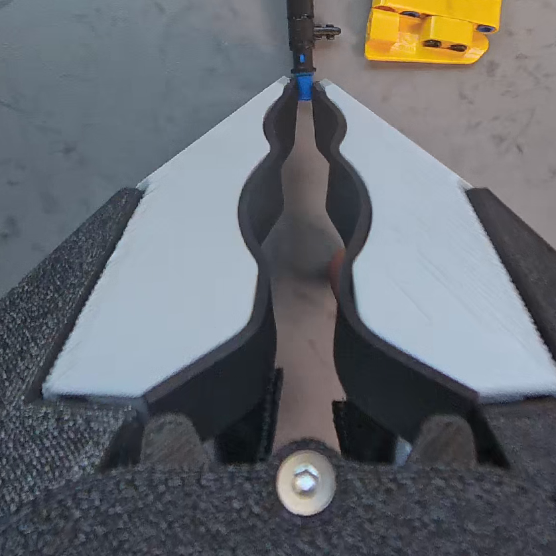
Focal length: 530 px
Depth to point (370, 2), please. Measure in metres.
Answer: 0.145 m
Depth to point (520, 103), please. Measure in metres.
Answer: 0.152 m
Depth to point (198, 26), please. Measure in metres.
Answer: 0.143 m
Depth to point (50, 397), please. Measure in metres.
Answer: 0.071 m
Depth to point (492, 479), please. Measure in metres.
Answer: 0.058 m
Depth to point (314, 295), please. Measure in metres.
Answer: 0.155 m
